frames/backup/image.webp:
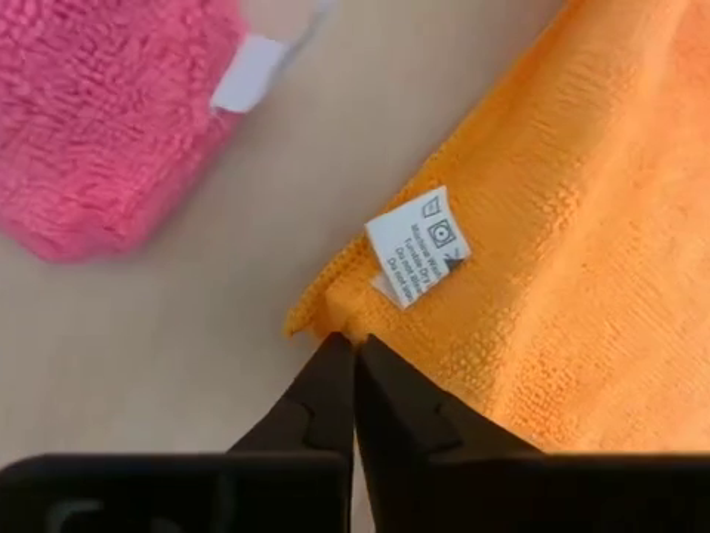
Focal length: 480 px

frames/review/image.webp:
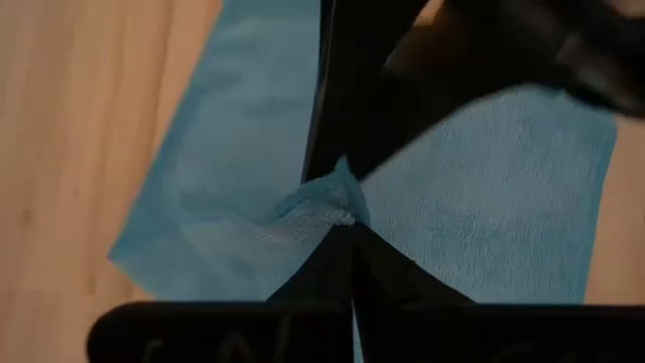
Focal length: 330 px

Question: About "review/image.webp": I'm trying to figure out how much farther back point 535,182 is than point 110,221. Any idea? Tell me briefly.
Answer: The gap is 33 millimeters.

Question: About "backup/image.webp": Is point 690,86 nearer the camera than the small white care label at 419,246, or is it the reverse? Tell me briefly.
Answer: The closer one is the small white care label at 419,246.

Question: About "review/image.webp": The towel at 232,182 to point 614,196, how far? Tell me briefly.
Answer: About 264 millimeters.

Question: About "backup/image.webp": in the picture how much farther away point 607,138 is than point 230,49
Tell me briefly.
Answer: Approximately 29 millimeters.

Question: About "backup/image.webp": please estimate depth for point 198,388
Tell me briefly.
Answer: Approximately 111 millimeters.

